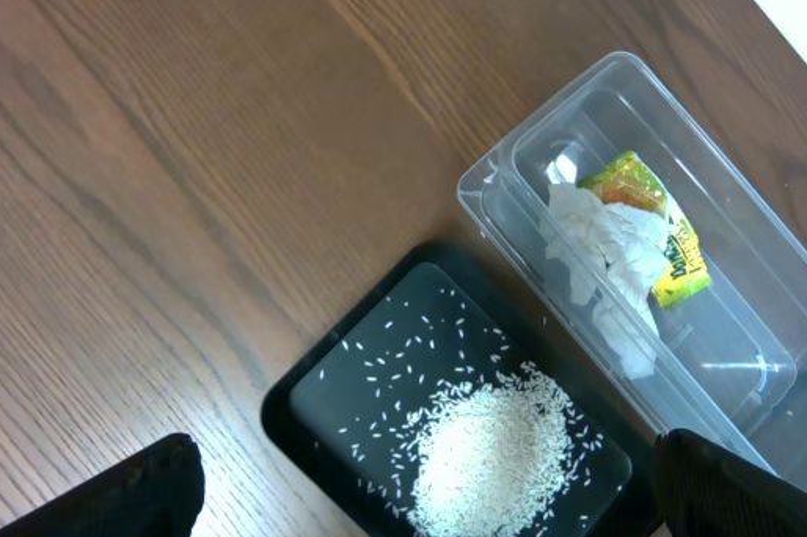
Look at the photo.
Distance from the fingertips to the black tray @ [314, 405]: 31.3cm.
